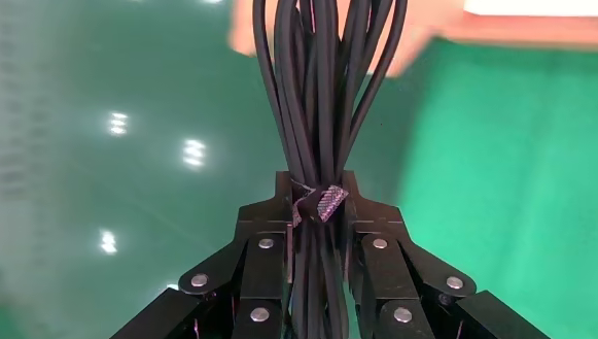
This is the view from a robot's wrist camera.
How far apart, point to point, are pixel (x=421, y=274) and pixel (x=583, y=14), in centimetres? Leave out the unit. 30
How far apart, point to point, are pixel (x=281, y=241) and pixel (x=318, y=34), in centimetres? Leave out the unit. 6
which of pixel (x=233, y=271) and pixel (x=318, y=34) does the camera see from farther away pixel (x=318, y=34)
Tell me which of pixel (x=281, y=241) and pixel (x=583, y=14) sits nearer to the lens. pixel (x=281, y=241)
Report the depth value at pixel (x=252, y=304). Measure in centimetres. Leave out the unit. 10
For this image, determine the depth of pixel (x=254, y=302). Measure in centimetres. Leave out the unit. 10
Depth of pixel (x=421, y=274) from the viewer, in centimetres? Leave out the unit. 11
